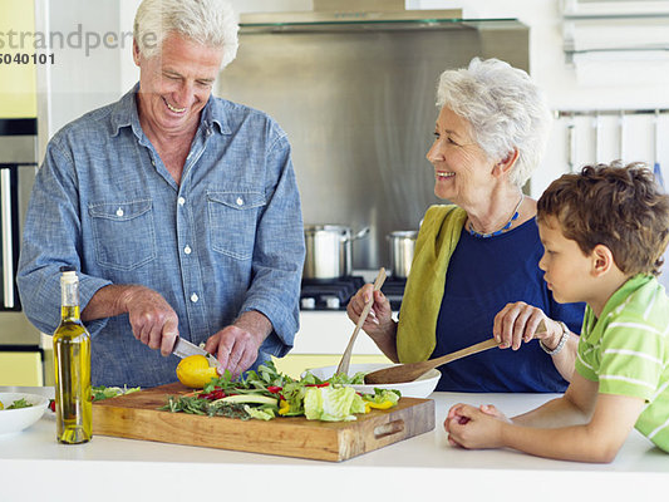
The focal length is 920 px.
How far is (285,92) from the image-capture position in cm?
368

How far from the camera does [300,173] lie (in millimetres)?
3692

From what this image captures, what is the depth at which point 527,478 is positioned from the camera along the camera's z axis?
1163 mm

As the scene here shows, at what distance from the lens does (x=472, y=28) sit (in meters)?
3.51

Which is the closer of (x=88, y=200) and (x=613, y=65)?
(x=88, y=200)

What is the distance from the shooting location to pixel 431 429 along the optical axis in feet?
4.65

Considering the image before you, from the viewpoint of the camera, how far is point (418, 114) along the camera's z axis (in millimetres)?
3634

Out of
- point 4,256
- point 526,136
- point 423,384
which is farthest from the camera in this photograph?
point 4,256

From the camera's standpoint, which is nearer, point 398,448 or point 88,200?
point 398,448

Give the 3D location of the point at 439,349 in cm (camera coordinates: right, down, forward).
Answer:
(22, 21, 193)

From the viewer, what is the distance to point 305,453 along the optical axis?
1246 mm

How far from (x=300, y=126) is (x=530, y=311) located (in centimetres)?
228

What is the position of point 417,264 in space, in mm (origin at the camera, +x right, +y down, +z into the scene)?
(184, 29, 2036)

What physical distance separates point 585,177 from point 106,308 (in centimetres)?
95

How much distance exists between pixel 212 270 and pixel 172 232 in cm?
12

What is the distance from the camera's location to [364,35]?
362 centimetres

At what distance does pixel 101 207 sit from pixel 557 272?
1.04 meters

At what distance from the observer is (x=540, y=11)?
3295 millimetres

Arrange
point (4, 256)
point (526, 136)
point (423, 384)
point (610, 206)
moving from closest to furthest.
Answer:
point (610, 206), point (423, 384), point (526, 136), point (4, 256)

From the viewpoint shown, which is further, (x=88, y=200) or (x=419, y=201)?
(x=419, y=201)

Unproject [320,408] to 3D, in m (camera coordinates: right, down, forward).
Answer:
(-0.02, 0.22, 1.28)

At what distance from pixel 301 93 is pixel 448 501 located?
2687 mm

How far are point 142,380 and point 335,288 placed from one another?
1.25m
